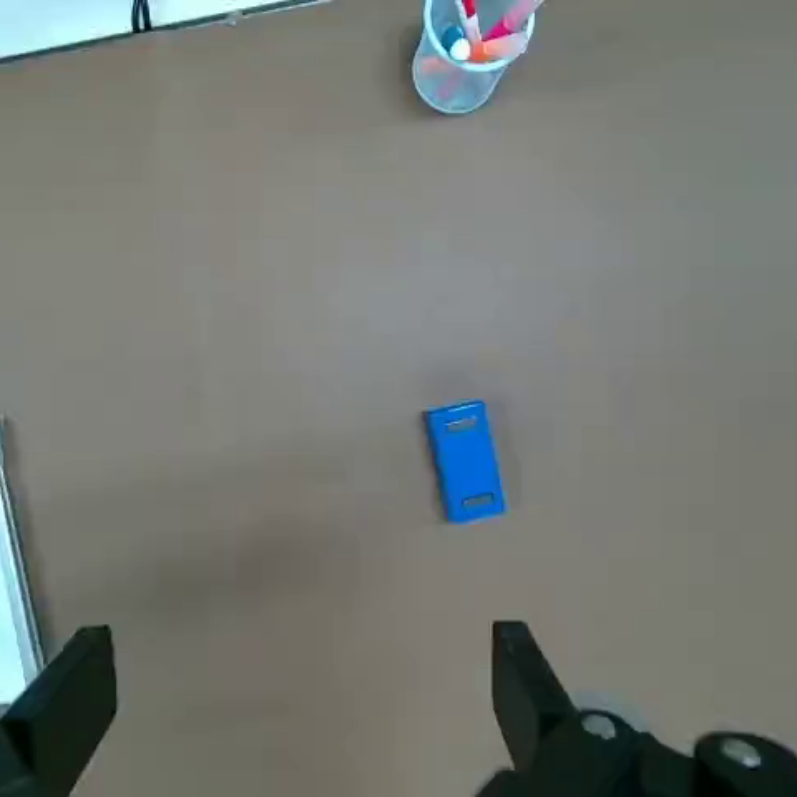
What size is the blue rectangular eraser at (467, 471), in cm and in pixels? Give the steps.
Physical size ≈ 10.8 cm
Opposite edges: (453, 406), (477, 518)
Apparent size = sqrt((477 - 453)^2 + (518 - 406)^2) = 115 px
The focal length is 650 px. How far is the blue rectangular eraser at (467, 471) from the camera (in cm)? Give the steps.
Depth = focal length * physical size / apparent size = 650 * 10.8 / 115 = 61.0 cm
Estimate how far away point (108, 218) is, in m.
0.613
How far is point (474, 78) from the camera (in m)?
0.545
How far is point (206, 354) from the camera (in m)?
0.620
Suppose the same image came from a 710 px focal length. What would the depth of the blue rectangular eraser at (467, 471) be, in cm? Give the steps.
Depth = focal length * physical size / apparent size = 710 * 10.8 / 115 = 66.7 cm
